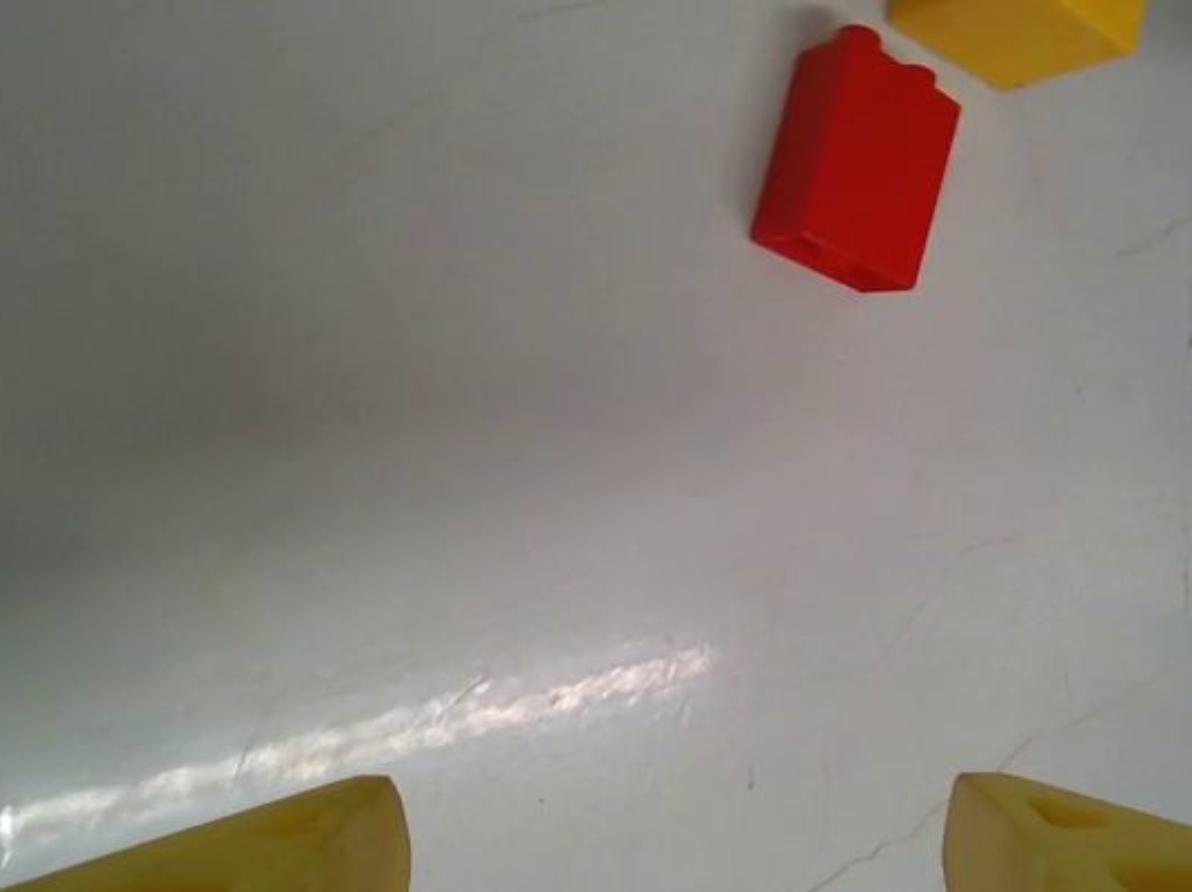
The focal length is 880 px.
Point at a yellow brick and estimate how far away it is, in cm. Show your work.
Location: (1022, 9)
Edges: (897, 27), (1142, 27)
Size in the image = 1142 - 897 = 245 px
Actual size ≈ 4.7 cm
Distance = focal length × actual size / size in the image = 880 × 4.7 / 245 = 16.9 cm
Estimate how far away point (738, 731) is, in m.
0.187
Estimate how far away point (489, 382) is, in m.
0.148
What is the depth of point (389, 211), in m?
0.135
